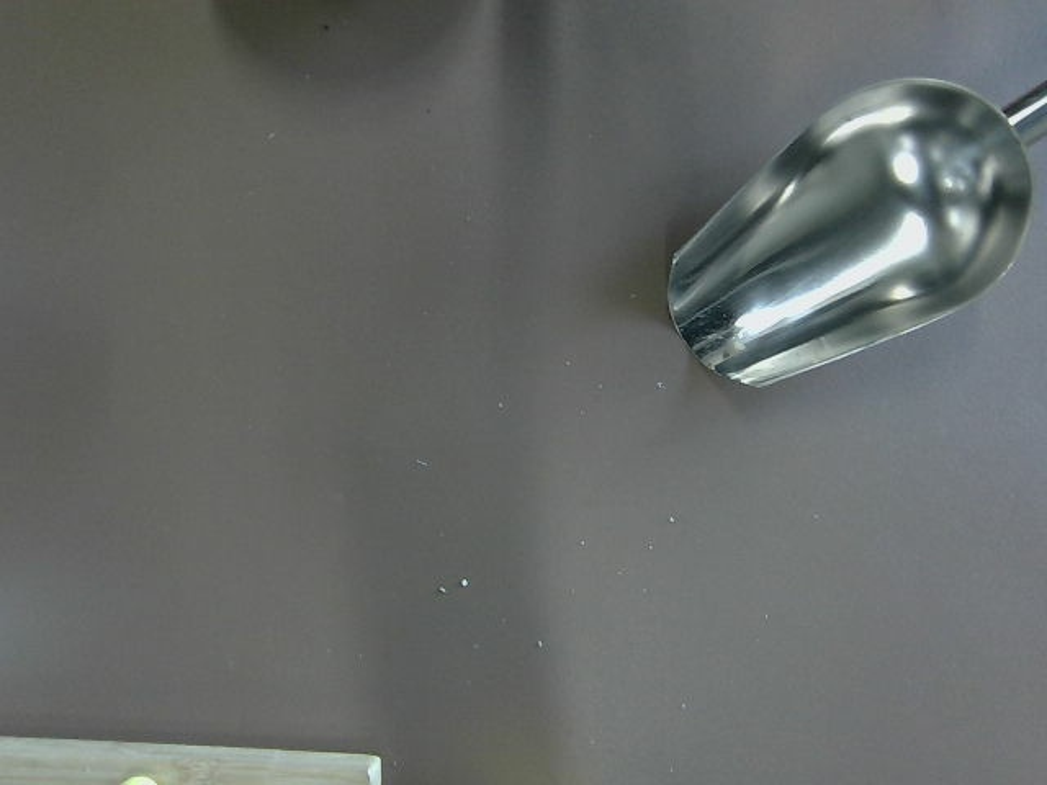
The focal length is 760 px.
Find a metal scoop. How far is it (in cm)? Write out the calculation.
Pixel: (889, 216)
Opposite edges: (821, 117), (916, 326)
Span in the image = sqrt((916 - 821)^2 + (326 - 117)^2) = 230 px
Physical span ≈ 9.5 cm
Depth = focal length * physical span / span in the image = 760 * 9.5 / 230 = 31.4 cm
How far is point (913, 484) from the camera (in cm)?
34.3
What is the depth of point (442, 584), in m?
0.36
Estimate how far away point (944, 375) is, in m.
0.34
